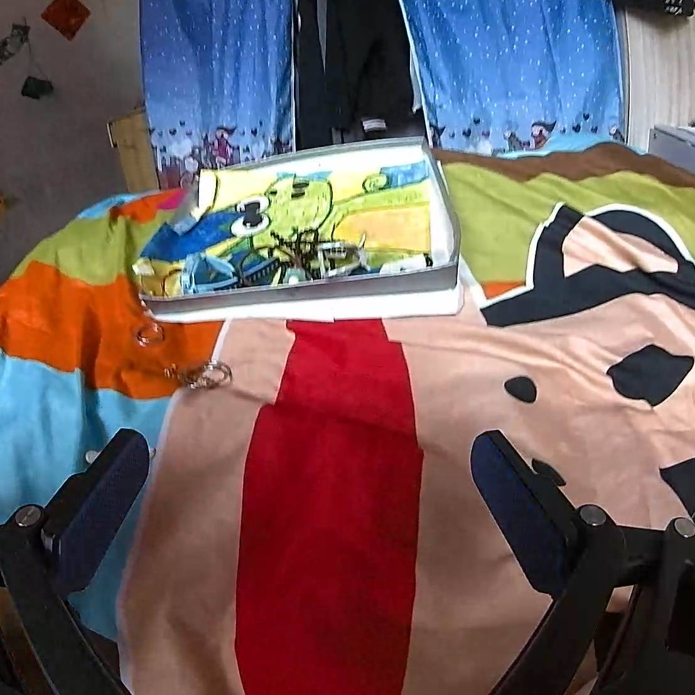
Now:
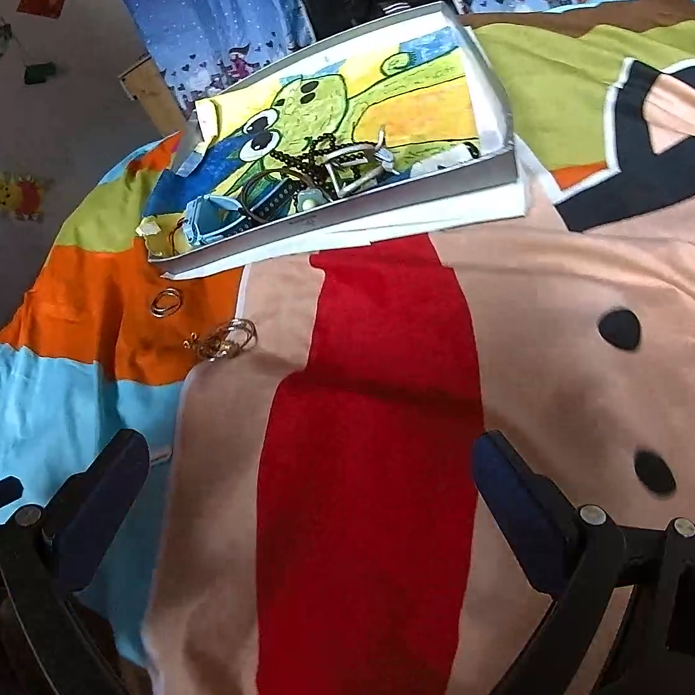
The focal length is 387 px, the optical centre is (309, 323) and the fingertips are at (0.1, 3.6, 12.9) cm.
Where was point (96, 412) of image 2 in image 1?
[79, 412]
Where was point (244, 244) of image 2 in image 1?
[230, 301]
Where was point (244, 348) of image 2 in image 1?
[220, 384]
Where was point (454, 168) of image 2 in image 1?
[411, 272]
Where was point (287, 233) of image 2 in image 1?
[268, 299]
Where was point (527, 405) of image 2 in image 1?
[451, 439]
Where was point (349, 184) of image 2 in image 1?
[330, 271]
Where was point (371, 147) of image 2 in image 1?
[355, 245]
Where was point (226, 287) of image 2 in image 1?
[205, 334]
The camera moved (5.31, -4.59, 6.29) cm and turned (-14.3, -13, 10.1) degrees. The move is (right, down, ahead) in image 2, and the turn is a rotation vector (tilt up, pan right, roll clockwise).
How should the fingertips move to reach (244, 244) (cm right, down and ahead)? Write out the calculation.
Match in image 1: (230, 301)
Lens distortion: small
Corrected for the turn = (230, 301) rotated by (14.3, 13, -10.1) degrees = (306, 209)
Disparity in x = 306 - 244 = 62 px
Pixels from centre = 306 - 309 = -3 px
Depth = (focal length * move right - pixels from centre * move ahead) / disparity = (387 * 5.31 - (-3) * 6.29) / 62 = (2054.97 - (-18.87)) / 62 = 2073.84 / 62 = 33.4 cm
Right of the camera ≈ -5.8 cm
Down from the camera ≈ -6.9 cm
From the fingertips = (right, down, depth) - fingertips = (-5.8, -6.9, 33.4) - (0.1, 3.6, 12.9) = (-5.9, -10.5, 20.5) cm
If I closed now, would that point be between the fingertips? no
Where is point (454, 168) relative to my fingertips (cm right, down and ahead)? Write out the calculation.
Match in image 1: (411, 272)
Lens distortion: too large to triangulate
Depth by eye ≈ 22.3 cm
Right of the camera ≈ 9.3 cm
Down from the camera ≈ -10.0 cm
From the fingertips = (right, down, depth) - fingertips = (9.3, -10.0, 22.3) - (0.1, 3.6, 12.9) = (9.2, -13.6, 9.4) cm
If I closed now, would that point be between the fingertips? no
